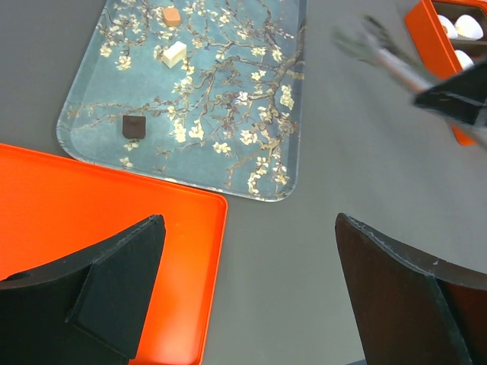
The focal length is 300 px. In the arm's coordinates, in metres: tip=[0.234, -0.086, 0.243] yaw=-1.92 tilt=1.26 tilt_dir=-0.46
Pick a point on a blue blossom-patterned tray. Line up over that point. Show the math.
Blue blossom-patterned tray: pixel (222, 112)
Spot straight below the gripper: (192, 266)
Gap right in the image ~ 0.027 m
Gap up in the image ~ 0.215 m
Image right, in the arm's axes = (cos(yaw), sin(yaw)) = (cos(-1.92), sin(-1.92)) = (-0.342, -0.940)
Image up, in the arm's axes = (-sin(yaw), cos(yaw)) = (0.940, -0.342)
Move = gap right * image right + gap up * image up = 0.027 * (-0.342, -0.940) + 0.215 * (0.940, -0.342) = (0.193, -0.099) m
Target = tip + move = (0.234, -0.086) + (0.193, -0.099) = (0.427, -0.185) m
Distance to move = sqrt(0.193**2 + (-0.099)**2) = 0.217 m
Already lined up (within 0.02 m)? 0.217 >= 0.02, so no
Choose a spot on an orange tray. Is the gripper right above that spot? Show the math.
Orange tray: pixel (56, 198)
Spot straight below the gripper: (192, 266)
Gap right in the image ~ -0.157 m
Gap up in the image ~ 0.068 m
Image right, in the arm's axes = (cos(yaw), sin(yaw)) = (cos(-1.92), sin(-1.92)) = (-0.342, -0.940)
Image up, in the arm's axes = (-sin(yaw), cos(yaw)) = (0.940, -0.342)
Move = gap right * image right + gap up * image up = -0.157 * (-0.342, -0.940) + 0.068 * (0.940, -0.342) = (0.118, 0.124) m
Target = tip + move = (0.234, -0.086) + (0.118, 0.124) = (0.352, 0.038) m
Distance to move = sqrt(0.118**2 + 0.124**2) = 0.171 m
Lined up (within 0.02 m)? 0.171 >= 0.02, so no
